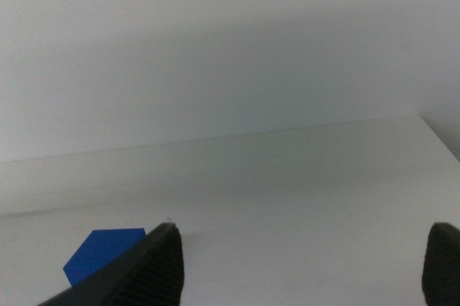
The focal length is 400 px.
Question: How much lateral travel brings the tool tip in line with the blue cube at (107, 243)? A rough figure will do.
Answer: Left 6 inches.

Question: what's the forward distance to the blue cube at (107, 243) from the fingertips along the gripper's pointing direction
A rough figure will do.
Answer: 8 inches.

